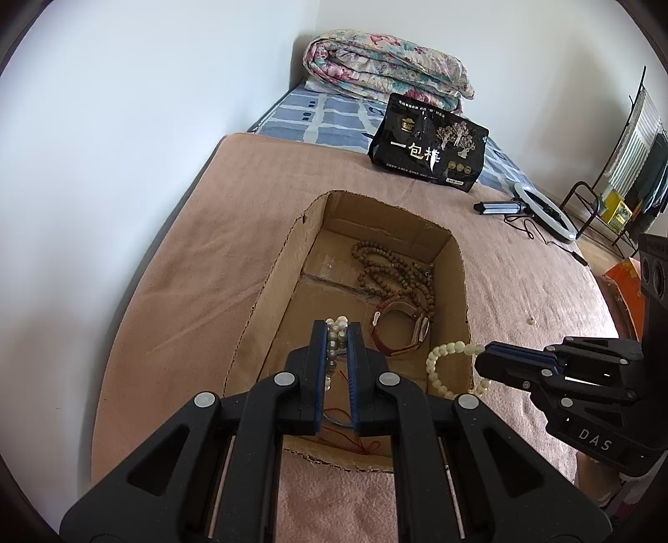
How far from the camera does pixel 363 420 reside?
6.5cm

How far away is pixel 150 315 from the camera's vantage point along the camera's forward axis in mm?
210

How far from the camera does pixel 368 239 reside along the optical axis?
324 millimetres

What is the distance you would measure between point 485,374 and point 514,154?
2019mm

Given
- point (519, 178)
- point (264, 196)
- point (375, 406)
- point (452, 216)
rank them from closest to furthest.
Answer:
point (375, 406) → point (264, 196) → point (452, 216) → point (519, 178)

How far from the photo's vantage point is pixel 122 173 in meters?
0.194

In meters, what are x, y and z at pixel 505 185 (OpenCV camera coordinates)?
(0.521, -0.237, 0.634)

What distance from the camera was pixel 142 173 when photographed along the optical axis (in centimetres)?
22.8

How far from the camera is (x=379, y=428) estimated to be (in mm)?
65

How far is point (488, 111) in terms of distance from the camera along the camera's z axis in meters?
1.252

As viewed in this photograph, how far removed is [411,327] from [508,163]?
1.002 meters

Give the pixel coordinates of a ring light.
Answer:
(542, 210)

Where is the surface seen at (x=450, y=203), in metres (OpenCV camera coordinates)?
(0.224, -0.117, 0.453)

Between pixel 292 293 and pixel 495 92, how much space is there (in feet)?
5.868

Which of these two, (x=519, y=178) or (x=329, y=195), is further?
(x=519, y=178)

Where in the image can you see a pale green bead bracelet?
(443,367)

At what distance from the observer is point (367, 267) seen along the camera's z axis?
294 millimetres

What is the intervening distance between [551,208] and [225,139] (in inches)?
35.62

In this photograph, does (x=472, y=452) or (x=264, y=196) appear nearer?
(x=472, y=452)
